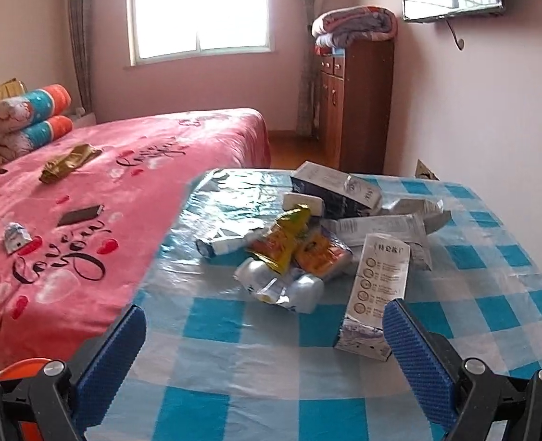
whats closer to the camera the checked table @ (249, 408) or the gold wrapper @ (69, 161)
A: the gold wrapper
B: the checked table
B

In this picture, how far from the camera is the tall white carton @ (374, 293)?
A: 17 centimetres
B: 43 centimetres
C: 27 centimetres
C

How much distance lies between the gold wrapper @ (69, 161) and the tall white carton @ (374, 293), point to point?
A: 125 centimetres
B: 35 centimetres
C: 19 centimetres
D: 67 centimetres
A

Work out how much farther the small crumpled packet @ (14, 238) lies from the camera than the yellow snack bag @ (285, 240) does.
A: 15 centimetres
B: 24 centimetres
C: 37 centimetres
B

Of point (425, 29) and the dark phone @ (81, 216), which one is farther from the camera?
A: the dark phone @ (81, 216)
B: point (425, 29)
B

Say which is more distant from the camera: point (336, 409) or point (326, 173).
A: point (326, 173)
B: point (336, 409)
A

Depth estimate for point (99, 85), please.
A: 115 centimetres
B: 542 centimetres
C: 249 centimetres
C

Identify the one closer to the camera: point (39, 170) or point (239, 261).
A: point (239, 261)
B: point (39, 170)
A

